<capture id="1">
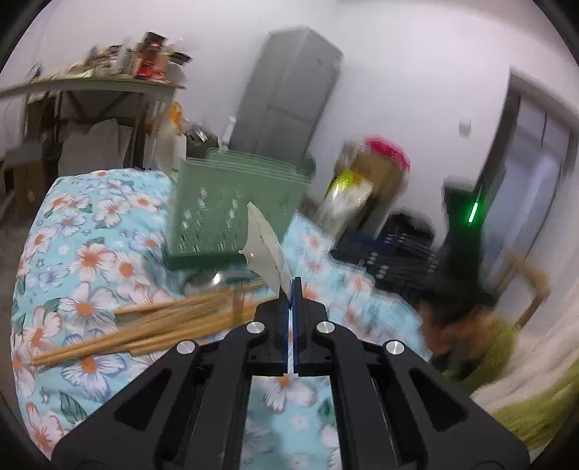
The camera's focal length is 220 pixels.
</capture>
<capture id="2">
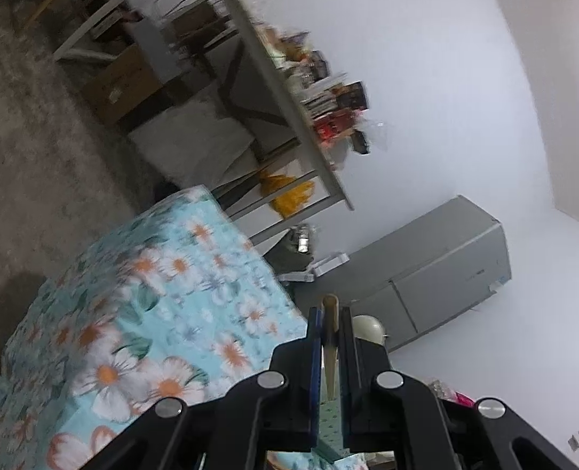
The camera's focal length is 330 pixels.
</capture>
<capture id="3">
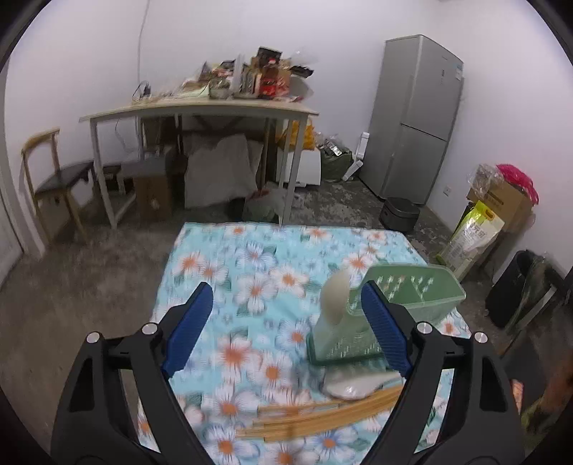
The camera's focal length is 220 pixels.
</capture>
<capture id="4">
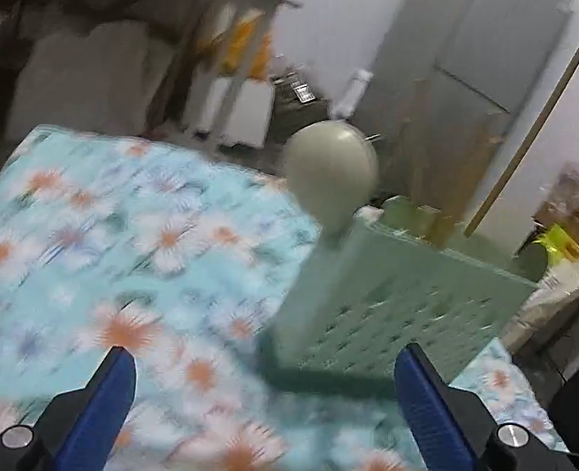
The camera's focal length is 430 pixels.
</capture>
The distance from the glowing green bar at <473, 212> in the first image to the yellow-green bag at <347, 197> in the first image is 1.41 meters.
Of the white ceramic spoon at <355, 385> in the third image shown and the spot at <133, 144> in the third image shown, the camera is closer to the white ceramic spoon at <355, 385> in the third image shown.
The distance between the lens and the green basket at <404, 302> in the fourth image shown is 0.27 meters.
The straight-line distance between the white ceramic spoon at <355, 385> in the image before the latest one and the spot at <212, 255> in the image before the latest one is 0.31 meters.
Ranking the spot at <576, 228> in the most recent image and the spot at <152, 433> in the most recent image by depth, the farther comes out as the spot at <576, 228> in the most recent image.
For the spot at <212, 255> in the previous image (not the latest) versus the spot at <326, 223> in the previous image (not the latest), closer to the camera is the spot at <212, 255> in the previous image (not the latest).
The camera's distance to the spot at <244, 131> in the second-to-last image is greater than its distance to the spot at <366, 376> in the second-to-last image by 1.42 meters.
